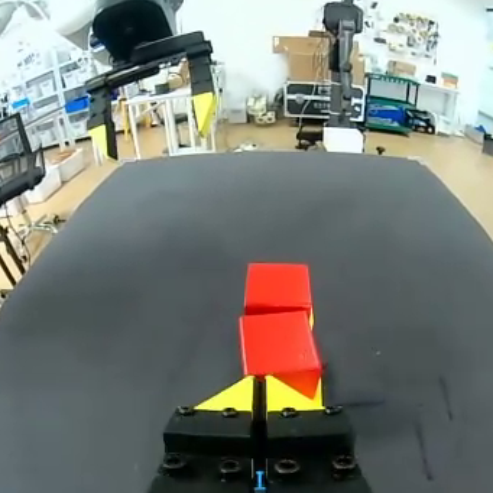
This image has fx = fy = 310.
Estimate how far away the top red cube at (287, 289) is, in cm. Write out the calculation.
Actual size ~ 3.0 cm
Edge pixels: (246, 288), (310, 290)
Size in the image = sqrt((310 - 246)**2 + (290 - 288)**2) = 64 px
Distance from the camera = focal length * actual size / size in the image = 310 * 3.0 / 64 = 14.5 cm
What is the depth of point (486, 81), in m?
3.148
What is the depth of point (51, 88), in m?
3.054
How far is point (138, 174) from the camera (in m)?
0.556
